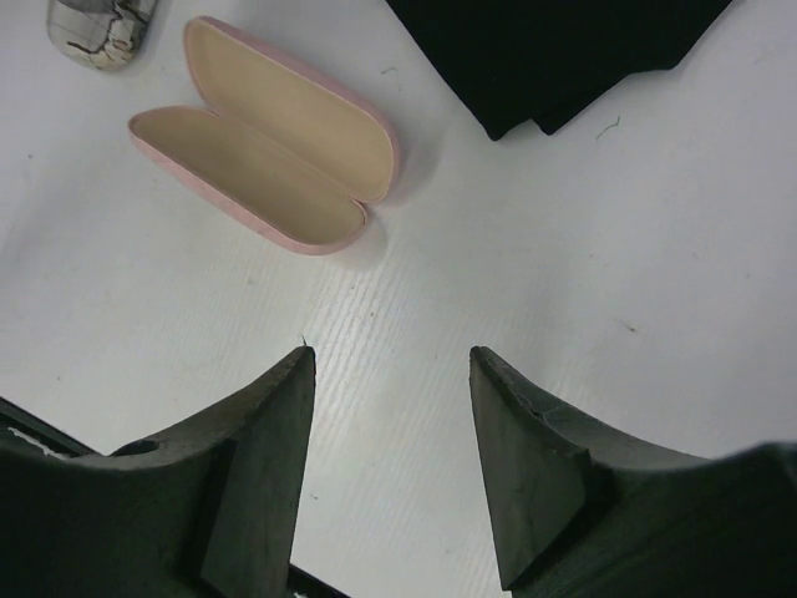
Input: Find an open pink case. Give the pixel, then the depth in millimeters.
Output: (262, 137), 316 mm
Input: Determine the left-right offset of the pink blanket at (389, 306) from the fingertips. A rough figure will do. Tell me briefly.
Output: This image doesn't seem to have a pink blanket in it.
